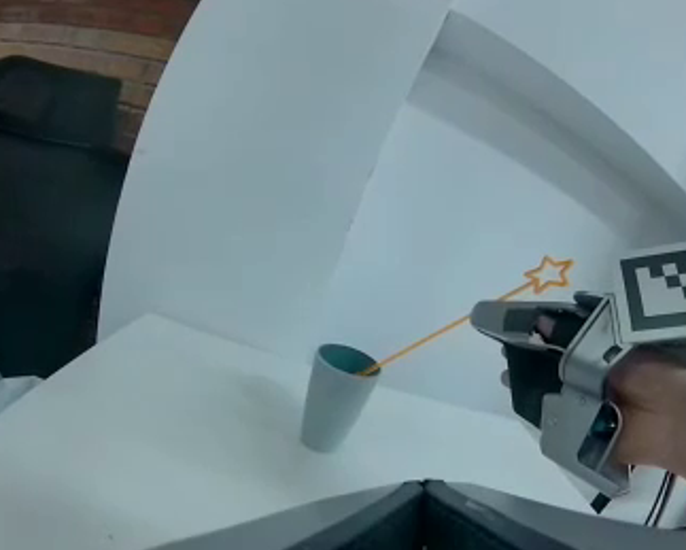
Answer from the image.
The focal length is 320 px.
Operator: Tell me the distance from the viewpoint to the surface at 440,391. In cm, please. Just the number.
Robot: 77.8
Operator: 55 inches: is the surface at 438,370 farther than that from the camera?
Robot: No
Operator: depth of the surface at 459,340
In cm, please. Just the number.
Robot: 75.7
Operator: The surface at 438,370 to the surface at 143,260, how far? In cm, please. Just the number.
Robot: 69.4
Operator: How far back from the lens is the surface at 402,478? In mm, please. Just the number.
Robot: 343
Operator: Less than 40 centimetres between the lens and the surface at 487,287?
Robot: No
